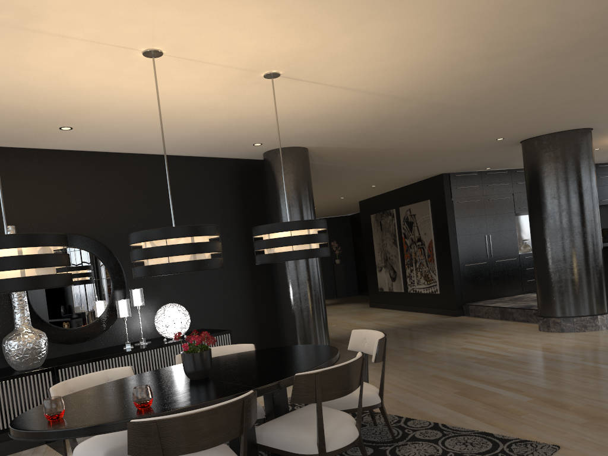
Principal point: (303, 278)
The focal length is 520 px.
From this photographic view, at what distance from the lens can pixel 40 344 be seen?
172 inches

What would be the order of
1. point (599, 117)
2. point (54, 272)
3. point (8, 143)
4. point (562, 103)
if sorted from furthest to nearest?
point (599, 117), point (562, 103), point (8, 143), point (54, 272)

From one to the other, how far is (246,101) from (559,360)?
14.0 feet

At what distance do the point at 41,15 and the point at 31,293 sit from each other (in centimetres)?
294

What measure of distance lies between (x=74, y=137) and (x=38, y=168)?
528 mm

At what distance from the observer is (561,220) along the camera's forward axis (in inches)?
281

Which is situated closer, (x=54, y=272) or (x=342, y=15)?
(x=54, y=272)

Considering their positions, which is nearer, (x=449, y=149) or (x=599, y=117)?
(x=599, y=117)

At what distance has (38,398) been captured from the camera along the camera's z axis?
426 cm

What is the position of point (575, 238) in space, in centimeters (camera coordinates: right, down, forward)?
(368, -54, 710)

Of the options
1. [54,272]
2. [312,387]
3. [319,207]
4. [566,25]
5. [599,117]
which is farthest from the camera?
[319,207]

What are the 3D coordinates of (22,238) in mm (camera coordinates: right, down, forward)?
(-1268, -177, 2364)

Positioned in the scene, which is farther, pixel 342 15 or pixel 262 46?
pixel 262 46

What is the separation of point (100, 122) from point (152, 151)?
1.21 meters

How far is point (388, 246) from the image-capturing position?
12.2m

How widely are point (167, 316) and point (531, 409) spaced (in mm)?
3366

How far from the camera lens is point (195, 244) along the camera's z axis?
9.63 ft

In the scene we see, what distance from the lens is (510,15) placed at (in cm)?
317

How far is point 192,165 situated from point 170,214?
65 centimetres

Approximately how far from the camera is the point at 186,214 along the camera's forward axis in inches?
232

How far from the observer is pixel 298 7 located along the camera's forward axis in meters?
2.76

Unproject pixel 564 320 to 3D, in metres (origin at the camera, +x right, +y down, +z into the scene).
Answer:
(3.59, 0.58, 7.23)

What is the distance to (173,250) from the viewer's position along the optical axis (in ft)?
9.48
